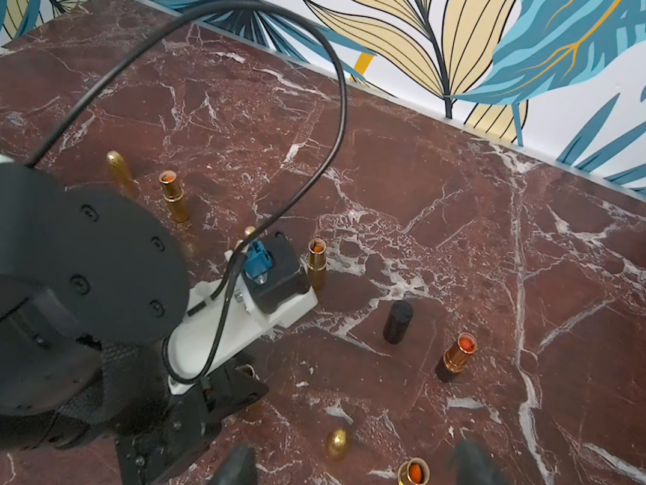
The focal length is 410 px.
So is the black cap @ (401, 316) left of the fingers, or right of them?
right
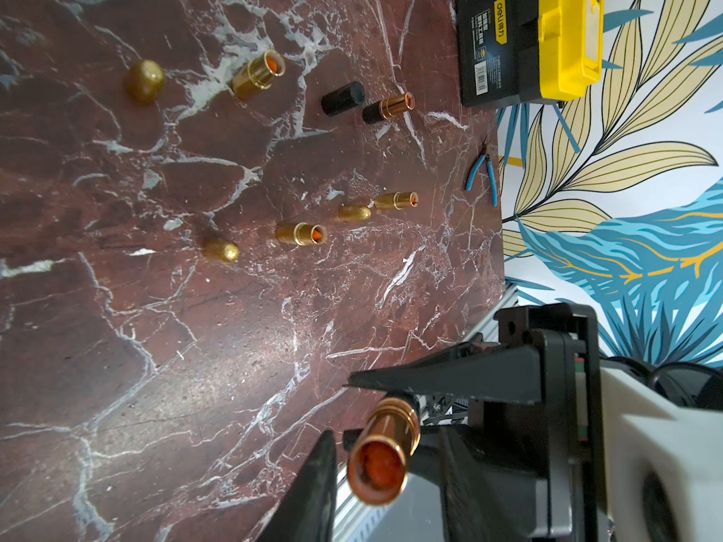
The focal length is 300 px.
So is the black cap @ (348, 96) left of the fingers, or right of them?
left
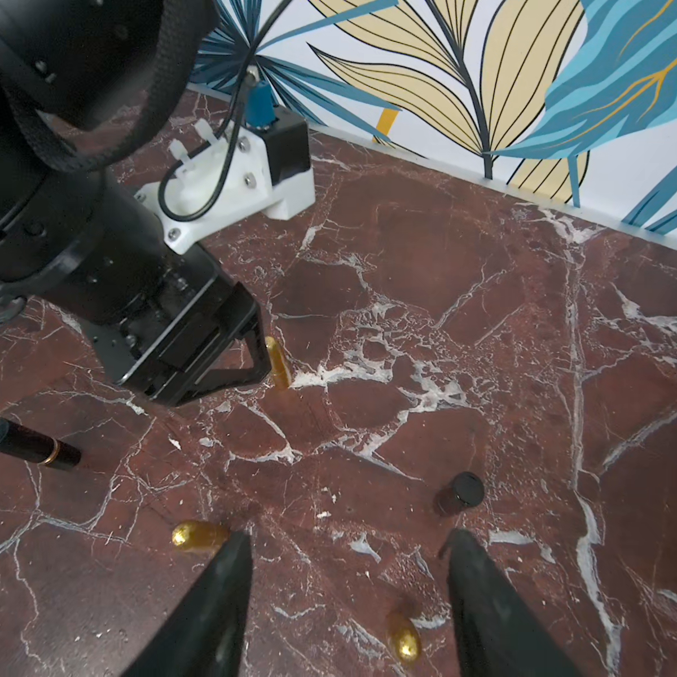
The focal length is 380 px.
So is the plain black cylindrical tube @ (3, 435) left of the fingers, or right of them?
left
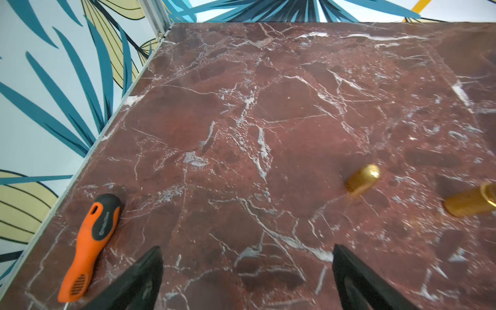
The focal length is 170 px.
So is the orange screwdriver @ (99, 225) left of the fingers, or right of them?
left
